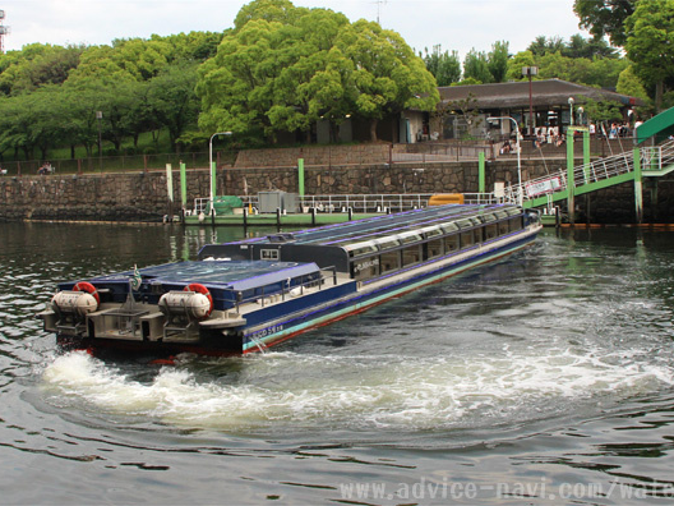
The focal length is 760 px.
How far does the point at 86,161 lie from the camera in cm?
6799

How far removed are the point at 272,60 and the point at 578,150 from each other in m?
25.0

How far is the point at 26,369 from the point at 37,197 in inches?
2138

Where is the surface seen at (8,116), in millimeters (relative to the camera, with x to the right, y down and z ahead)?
(-31436, -13007, 73036)

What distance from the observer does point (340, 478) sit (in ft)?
31.7

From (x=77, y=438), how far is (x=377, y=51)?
163 feet

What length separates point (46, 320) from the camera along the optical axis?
51.6 ft

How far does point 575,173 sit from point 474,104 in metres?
21.6

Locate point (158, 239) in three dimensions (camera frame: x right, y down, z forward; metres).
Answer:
(-9.97, -0.75, 42.60)

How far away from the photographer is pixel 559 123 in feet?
211

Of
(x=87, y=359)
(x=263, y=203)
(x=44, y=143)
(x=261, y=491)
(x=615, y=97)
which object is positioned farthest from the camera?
(x=44, y=143)

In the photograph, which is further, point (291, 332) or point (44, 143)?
point (44, 143)

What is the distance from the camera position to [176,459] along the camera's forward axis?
409 inches

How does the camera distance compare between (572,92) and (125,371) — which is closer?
(125,371)

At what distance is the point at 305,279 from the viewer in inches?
691

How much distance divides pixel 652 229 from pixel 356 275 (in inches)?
962

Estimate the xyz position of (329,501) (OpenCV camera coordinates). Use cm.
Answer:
(-8, 299, 913)

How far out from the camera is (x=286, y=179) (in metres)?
55.3

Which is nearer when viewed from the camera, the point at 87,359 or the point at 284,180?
the point at 87,359

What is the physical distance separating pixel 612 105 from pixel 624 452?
5611 centimetres

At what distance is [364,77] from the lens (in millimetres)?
56284

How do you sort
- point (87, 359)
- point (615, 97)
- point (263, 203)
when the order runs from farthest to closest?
point (615, 97) → point (263, 203) → point (87, 359)

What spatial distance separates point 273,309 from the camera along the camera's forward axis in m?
15.9
